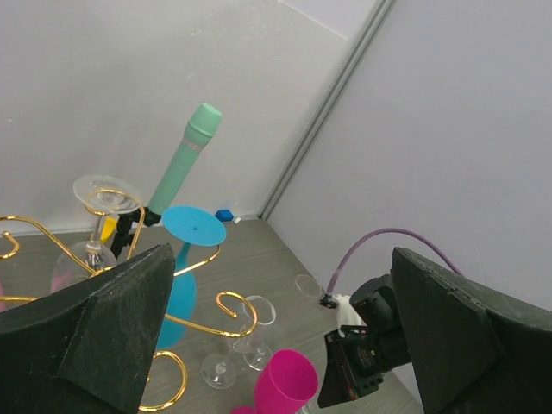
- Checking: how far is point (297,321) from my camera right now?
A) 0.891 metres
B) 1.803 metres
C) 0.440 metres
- A) 0.891 metres
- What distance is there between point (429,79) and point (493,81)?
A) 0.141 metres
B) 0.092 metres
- A) 0.141 metres
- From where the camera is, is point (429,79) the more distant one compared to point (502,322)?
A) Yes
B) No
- A) Yes
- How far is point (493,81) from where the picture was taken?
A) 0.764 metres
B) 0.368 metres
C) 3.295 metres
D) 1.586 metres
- A) 0.764 metres
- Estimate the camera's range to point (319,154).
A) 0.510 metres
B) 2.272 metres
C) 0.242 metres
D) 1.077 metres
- D) 1.077 metres
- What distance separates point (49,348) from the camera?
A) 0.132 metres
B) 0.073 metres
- B) 0.073 metres
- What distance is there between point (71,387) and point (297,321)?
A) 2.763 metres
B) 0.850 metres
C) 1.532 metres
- B) 0.850 metres
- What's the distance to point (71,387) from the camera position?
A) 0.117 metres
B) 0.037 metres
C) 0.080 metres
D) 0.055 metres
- C) 0.080 metres
